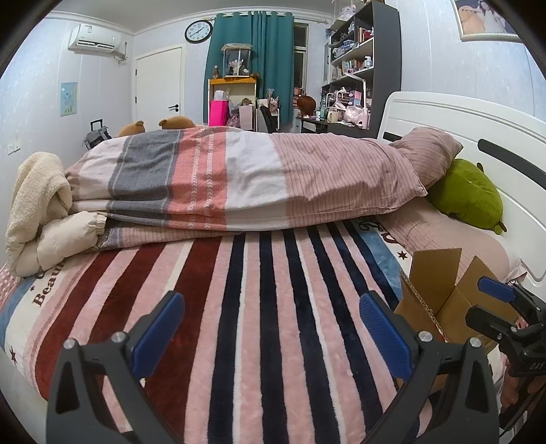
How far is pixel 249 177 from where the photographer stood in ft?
1.793

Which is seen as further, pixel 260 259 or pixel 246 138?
pixel 246 138

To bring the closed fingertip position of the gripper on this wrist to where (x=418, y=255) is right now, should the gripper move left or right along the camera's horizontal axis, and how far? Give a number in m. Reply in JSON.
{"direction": "right", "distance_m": 0.211}

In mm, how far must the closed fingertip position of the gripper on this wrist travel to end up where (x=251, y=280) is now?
312

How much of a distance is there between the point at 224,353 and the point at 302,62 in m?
3.276

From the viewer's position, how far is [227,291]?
0.399m

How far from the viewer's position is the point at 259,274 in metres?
0.451

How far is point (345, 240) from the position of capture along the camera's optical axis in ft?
1.896

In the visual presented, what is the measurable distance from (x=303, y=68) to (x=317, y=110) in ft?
2.244

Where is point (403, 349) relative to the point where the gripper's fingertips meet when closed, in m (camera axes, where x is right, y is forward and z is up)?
(0.051, -0.071, -0.011)

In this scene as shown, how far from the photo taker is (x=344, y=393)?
0.225 m

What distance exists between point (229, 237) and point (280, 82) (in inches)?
102.84

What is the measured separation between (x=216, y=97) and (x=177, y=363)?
2.720 m

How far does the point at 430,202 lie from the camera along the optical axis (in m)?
0.631

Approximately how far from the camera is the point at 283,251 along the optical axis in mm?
528

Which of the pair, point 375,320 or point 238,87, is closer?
point 375,320

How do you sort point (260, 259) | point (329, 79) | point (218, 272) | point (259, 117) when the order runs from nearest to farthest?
point (218, 272), point (260, 259), point (259, 117), point (329, 79)

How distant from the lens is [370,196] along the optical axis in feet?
1.822

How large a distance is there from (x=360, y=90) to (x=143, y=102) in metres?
2.991

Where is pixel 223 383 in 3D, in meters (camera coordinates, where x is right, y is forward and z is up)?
(-0.071, 0.238, -0.219)

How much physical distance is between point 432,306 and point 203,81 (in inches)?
127.33

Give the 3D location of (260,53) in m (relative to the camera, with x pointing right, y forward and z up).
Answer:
(-0.154, 2.009, 2.340)

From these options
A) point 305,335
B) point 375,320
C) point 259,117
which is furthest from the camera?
point 259,117

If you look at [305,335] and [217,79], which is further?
[217,79]

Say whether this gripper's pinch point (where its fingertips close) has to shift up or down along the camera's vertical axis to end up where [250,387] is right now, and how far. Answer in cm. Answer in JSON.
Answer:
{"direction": "down", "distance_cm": 18.8}

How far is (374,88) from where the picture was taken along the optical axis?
112.8cm

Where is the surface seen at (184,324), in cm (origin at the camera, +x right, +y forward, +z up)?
(-15.4, 31.8, -16.3)
